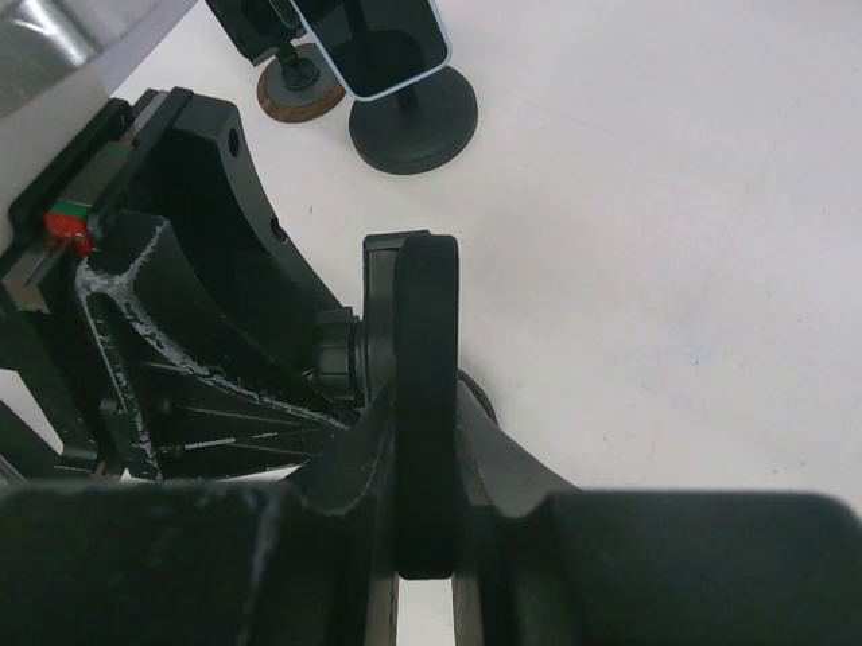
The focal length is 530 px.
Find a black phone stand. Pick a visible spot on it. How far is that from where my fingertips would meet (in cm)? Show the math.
Where the fingertips would meet: pixel (427, 392), depth ≈ 14.9 cm
Black phone stand: pixel (408, 131), depth ≈ 43.6 cm
Forward = object depth − fingertip depth = 43.6 − 14.9 = 28.7 cm
Right of the fingertips ≈ -1.8 cm
Down from the fingertips ≈ -18.3 cm
Distance = √(forward² + right² + down²) = √(28.7² + (-1.8)² + (-18.3)²) = 34.1 cm
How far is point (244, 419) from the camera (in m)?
0.166
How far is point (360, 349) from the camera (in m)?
0.178
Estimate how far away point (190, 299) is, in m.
0.132
